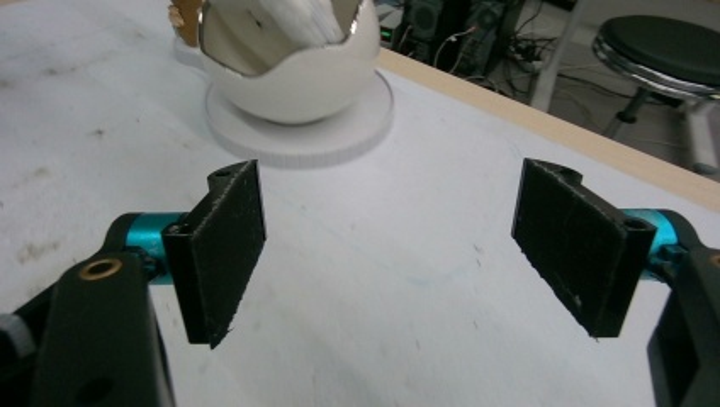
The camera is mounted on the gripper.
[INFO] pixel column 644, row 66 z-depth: 28.8 inches
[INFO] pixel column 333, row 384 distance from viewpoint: 7.3 inches
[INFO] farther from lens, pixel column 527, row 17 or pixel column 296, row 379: Pixel column 527, row 17
